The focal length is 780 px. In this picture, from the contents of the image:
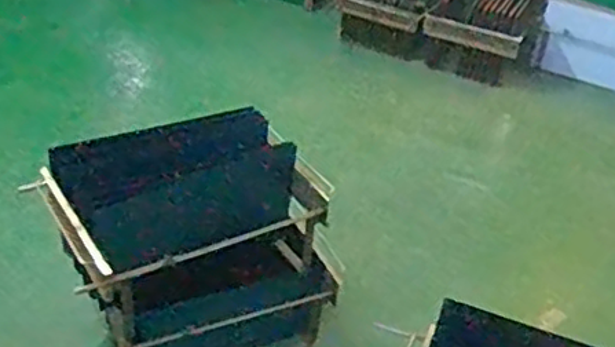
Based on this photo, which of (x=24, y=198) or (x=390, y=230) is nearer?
(x=24, y=198)

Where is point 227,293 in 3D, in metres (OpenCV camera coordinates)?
(-0.195, 0.294, 1.902)

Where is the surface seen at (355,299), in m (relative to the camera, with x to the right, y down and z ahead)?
(0.156, 0.408, 2.519)

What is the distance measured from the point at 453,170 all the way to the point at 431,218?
0.26 meters

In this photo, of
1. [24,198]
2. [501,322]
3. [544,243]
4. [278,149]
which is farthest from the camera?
[544,243]

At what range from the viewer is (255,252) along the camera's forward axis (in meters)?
1.89

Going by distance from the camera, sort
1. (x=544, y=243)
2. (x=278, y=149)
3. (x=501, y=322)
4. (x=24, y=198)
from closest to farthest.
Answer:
1. (x=501, y=322)
2. (x=278, y=149)
3. (x=24, y=198)
4. (x=544, y=243)

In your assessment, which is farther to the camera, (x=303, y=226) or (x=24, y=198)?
(x=24, y=198)

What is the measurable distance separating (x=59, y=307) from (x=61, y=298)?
0.03 metres

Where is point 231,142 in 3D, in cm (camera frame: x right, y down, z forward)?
(-18.2, -7.4, 188.3)

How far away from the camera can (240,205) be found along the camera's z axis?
1856 mm

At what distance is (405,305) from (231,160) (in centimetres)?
92.4

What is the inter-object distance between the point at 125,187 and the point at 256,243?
334 mm

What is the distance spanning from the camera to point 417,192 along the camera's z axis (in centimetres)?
277.4

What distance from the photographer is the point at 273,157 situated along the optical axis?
1.91m

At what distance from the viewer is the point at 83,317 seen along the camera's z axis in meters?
2.06

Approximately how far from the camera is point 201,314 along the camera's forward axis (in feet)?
6.22

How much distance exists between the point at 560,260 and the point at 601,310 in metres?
0.23

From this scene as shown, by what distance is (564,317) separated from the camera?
2.27m

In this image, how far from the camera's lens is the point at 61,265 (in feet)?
7.21

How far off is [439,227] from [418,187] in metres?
0.22

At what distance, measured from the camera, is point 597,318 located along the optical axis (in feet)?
7.71
